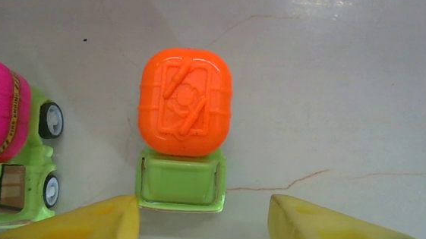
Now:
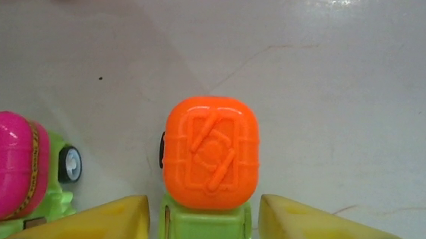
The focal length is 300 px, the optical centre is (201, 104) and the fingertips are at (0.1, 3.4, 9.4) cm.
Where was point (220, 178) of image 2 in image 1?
[191, 123]
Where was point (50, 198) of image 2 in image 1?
[30, 149]
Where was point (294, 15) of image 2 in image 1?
out of view
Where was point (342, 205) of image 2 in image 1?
[316, 169]
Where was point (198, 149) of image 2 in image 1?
[171, 96]
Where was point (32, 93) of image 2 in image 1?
[15, 51]
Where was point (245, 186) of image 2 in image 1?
[216, 133]
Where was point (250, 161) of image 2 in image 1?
[222, 110]
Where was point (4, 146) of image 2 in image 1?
out of view
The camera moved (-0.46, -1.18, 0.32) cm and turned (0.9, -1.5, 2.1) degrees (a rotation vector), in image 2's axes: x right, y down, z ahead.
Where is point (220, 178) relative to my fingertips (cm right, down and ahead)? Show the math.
Match in image 1: (191, 123)
Lens distortion: small
Without the rotation = (191, 123) rotated by (-0.9, 1.5, -2.1) degrees = (200, 128)
Shift in y = 128 - 178 = -50 px
Pixels from centre = 128 - 104 = 24 px
Depth = (focal length · move down - pixels from centre · move ahead) / shift = (300 · (-1.18) - 24 · 0.32) / (-50) = (-354 - 7.68) / (-50) = -361.68 / (-50) = 7.2 cm
Right of the camera = (x - centre x) · depth / focal length = (220 - 201) · 7.2 / 300 = 0.5 cm
Down from the camera = (y - centre y) · depth / focal length = (178 - 104) · 7.2 / 300 = 1.8 cm
From the fingertips = (right, down, depth) - fingertips = (0.5, 1.8, 7.2) - (0.1, 3.4, 9.4) = (0.4, -1.6, -2.2) cm
Would closing now pinch that exact spot? no
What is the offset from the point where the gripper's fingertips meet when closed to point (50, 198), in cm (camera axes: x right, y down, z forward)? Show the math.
Match in image 1: (30, 149)
Lens distortion: small
Without the rotation = (30, 149) rotated by (-0.9, 1.5, -2.1) degrees = (42, 159)
Shift in y = 159 - 198 = -39 px
Pixels from centre = 159 - 104 = 55 px
Depth = (focal length · move down - pixels from centre · move ahead) / shift = (300 · (-1.18) - 55 · 0.32) / (-39) = (-354 - 17.6) / (-39) = -371.6 / (-39) = 9.5 cm
Right of the camera = (x - centre x) · depth / focal length = (50 - 201) · 9.5 / 300 = -4.8 cm
Down from the camera = (y - centre y) · depth / focal length = (198 - 104) · 9.5 / 300 = 3.0 cm
From the fingertips = (right, down, depth) - fingertips = (-4.8, 3.0, 9.5) - (0.1, 3.4, 9.4) = (-4.9, -0.4, 0.1) cm
Would closing now pinch that exact spot? maybe
